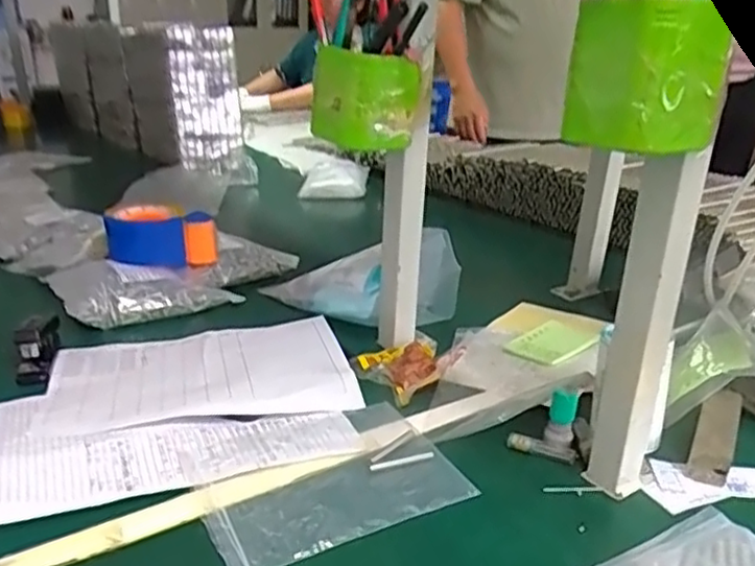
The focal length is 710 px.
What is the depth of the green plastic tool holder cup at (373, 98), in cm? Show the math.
Edges: (313, 97), (420, 97)
Actual size ≈ 9.8 cm
Size in pixels = 420 − 313 = 107 px
Distance = focal length × actual size / size in pixels = 710 × 9.8 / 107 = 65.0 cm
